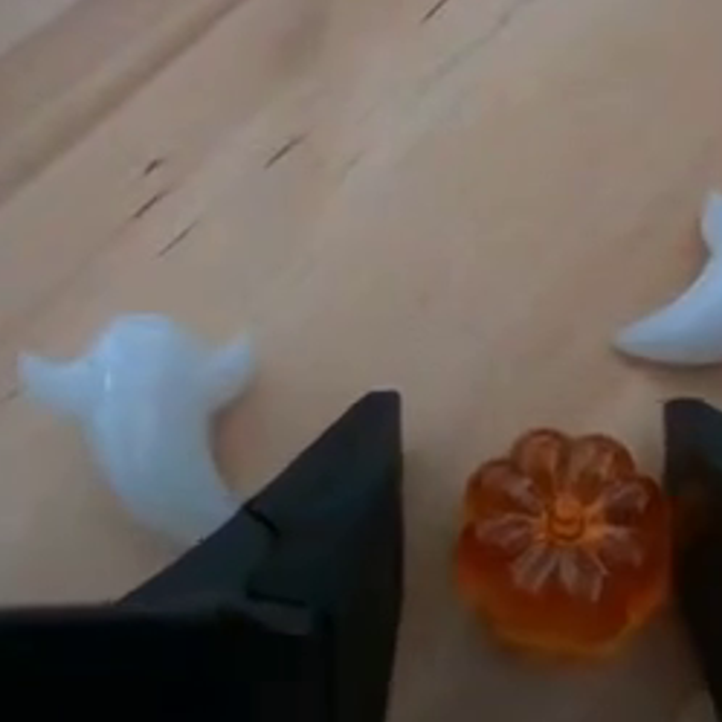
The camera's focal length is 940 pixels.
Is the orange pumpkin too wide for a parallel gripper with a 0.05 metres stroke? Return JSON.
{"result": false}
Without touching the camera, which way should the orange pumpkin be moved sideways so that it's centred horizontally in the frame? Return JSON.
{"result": "left"}
